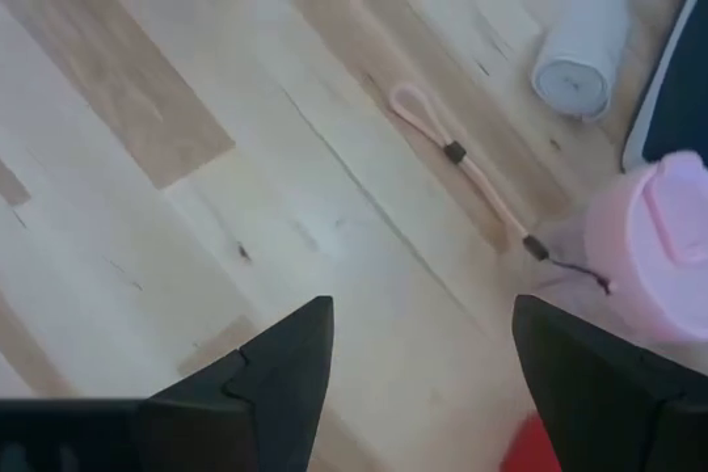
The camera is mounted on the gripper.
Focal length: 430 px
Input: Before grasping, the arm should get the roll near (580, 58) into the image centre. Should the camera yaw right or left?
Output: right
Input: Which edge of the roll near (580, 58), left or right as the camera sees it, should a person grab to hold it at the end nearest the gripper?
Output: left
